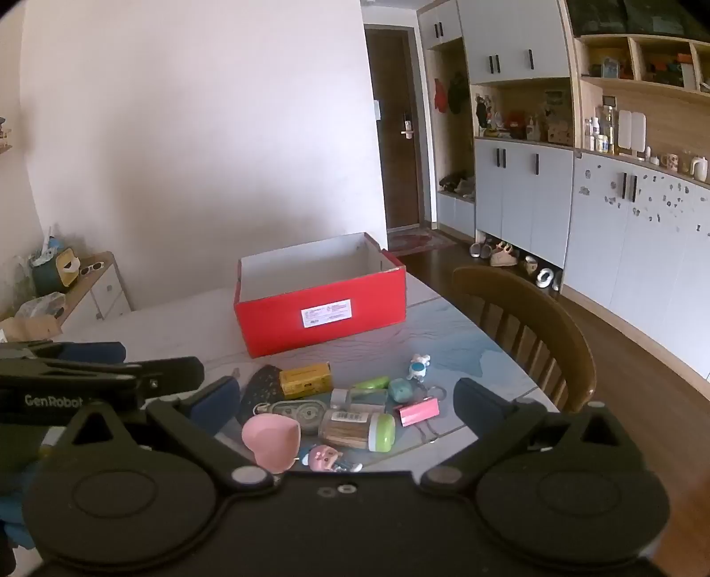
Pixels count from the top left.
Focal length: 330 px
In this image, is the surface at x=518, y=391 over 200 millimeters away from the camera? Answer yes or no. Yes.
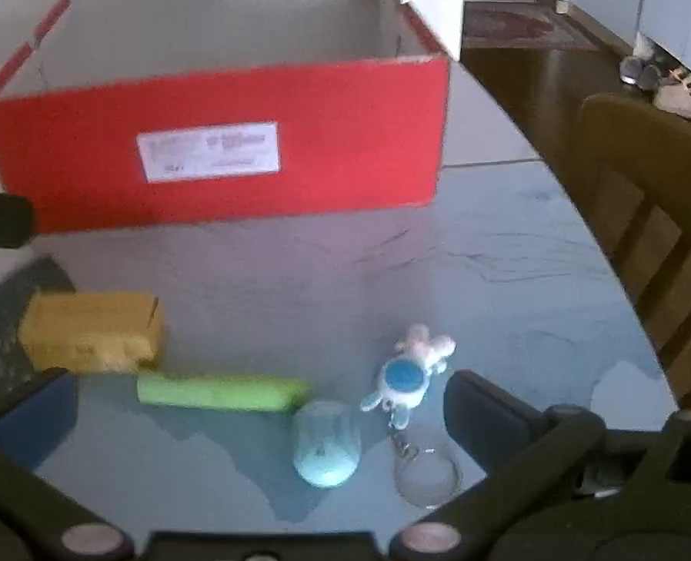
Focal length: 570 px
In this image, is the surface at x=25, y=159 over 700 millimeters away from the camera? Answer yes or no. No.
